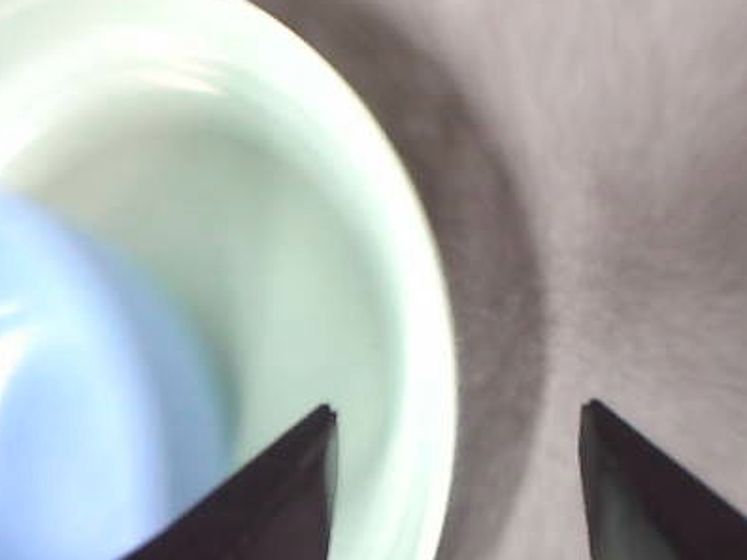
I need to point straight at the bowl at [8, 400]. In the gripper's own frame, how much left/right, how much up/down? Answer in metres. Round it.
left 0.12 m, down 0.05 m
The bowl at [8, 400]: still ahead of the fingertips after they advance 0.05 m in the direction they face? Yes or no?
yes
